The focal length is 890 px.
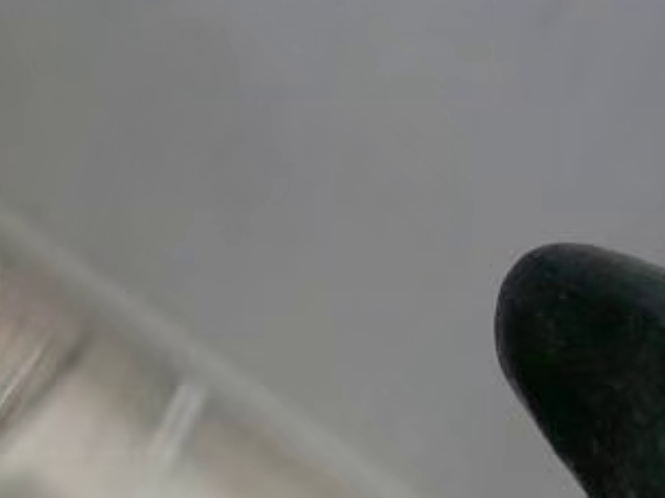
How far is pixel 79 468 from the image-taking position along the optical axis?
89.9 cm

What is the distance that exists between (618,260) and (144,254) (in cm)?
75.2

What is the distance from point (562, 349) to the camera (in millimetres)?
97

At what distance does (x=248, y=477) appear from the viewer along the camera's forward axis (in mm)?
891

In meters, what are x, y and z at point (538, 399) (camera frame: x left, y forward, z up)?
(-0.022, 0.102, -0.016)

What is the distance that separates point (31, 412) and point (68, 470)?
0.264ft

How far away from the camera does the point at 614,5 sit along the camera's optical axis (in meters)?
0.531

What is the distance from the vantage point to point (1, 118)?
0.822m

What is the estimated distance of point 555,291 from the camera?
3.89 inches

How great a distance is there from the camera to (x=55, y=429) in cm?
91.9

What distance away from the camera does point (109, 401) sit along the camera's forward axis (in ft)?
3.072

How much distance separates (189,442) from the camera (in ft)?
2.977

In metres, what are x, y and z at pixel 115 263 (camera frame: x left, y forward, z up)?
(0.213, 0.843, -0.014)

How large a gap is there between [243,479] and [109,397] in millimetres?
171

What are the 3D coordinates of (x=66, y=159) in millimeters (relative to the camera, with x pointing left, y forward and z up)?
(253, 809, 85)
